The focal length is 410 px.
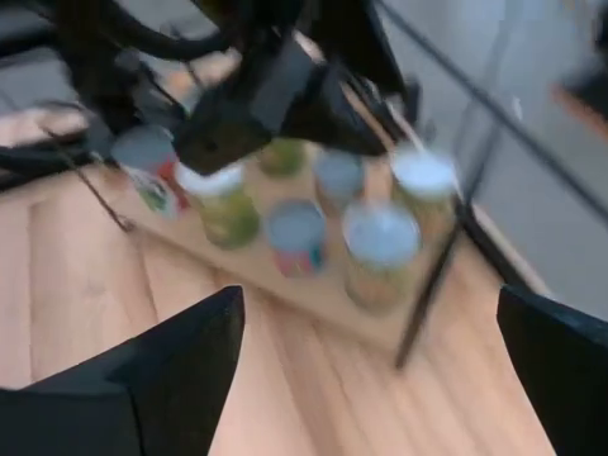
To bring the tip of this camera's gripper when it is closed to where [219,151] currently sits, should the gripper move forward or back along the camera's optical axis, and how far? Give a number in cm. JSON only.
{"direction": "forward", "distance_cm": 8.2}

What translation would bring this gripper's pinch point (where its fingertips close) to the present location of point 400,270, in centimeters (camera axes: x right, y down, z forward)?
(6.8, 1.9, 26.0)

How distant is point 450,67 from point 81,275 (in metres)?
2.165

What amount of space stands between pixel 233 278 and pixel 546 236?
139.7 cm

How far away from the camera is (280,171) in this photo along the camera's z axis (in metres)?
0.540

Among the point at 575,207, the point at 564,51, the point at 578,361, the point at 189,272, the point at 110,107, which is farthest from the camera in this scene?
the point at 564,51

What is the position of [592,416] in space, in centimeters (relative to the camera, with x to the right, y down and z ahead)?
(5.3, 3.4, 7.0)

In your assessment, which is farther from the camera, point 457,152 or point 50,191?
point 457,152

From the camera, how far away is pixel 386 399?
0.417 m

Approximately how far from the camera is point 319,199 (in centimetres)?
50.1

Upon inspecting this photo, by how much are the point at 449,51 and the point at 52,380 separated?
101.27 inches

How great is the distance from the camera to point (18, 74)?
81.3 centimetres

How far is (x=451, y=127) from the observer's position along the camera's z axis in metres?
1.898

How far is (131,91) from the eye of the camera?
0.571 m

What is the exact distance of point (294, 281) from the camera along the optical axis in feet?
1.495

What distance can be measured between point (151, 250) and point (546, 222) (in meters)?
1.499

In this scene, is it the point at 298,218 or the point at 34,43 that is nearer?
the point at 298,218

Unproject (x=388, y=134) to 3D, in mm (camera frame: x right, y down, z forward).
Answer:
(133, -146, 638)

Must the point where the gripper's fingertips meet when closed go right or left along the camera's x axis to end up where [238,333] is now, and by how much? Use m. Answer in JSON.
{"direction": "left", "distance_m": 0.036}

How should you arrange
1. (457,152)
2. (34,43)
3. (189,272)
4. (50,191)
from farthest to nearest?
(457,152) → (34,43) → (50,191) → (189,272)

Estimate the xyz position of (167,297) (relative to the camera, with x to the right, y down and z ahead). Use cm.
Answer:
(-16.2, 8.3, 51.0)

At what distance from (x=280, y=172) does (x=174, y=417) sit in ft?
1.578

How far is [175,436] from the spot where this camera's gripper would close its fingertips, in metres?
0.057

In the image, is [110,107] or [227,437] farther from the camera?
[110,107]

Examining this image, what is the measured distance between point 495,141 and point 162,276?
172.3 cm

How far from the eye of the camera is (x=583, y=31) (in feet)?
7.452

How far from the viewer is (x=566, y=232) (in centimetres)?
148.8
